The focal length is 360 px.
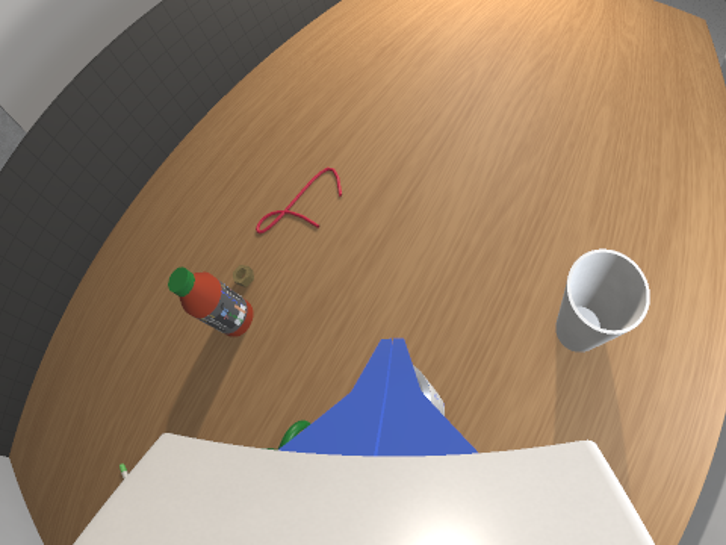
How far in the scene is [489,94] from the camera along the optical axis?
521 millimetres

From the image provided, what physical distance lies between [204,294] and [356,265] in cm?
18.3

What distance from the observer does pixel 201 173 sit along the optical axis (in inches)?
25.18

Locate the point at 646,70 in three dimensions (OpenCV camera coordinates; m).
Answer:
(0.534, -0.398, 0.463)

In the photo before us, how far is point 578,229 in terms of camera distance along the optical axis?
1.236 ft

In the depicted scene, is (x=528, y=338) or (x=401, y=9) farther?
(x=401, y=9)

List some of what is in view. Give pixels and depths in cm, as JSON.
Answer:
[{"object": "bottle", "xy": [212, 302], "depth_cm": 38.1}, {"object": "cup", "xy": [601, 300], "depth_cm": 30.5}, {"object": "nut", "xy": [241, 273], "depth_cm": 48.5}]

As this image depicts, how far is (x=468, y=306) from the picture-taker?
0.378m

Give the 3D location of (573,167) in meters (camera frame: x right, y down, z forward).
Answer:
(0.283, -0.145, 0.416)

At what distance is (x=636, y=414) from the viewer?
0.270 meters

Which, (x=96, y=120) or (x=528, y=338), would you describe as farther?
(x=96, y=120)

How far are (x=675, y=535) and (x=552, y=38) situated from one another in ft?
2.784

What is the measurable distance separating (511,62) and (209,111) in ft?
2.221

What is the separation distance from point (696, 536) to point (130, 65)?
4.052 ft

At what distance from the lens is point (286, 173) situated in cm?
55.9

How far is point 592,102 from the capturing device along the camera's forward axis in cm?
45.9

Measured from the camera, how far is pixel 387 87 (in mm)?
597
